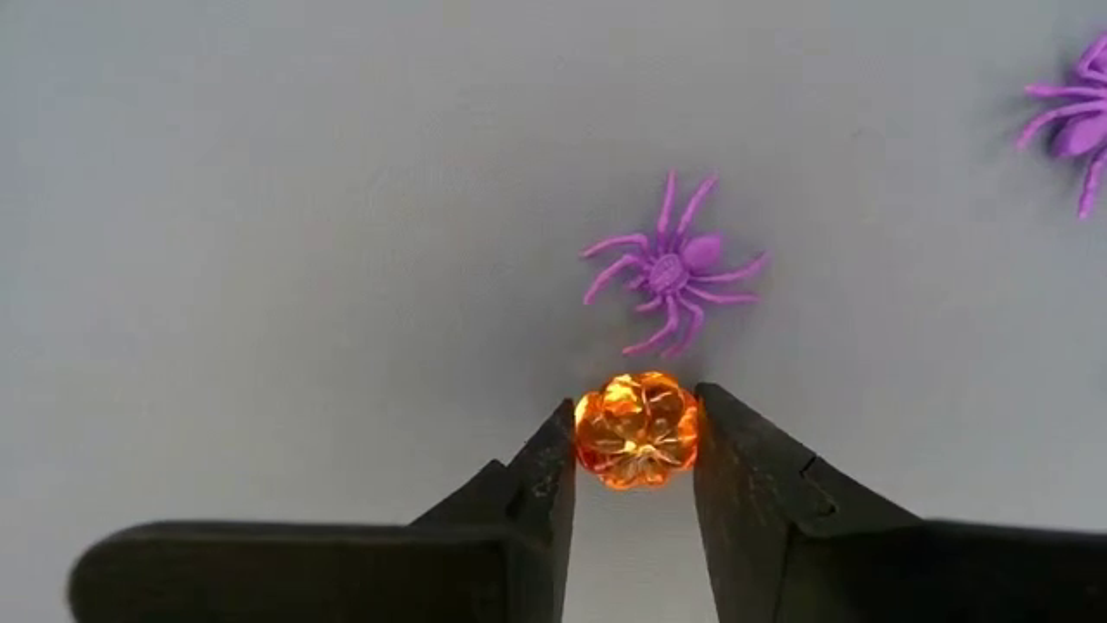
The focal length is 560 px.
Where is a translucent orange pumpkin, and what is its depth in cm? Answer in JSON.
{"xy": [639, 431], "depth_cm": 9.9}
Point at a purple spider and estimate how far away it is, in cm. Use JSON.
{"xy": [673, 269], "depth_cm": 10.5}
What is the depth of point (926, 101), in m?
0.101
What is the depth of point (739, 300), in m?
0.108
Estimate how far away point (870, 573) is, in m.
0.042
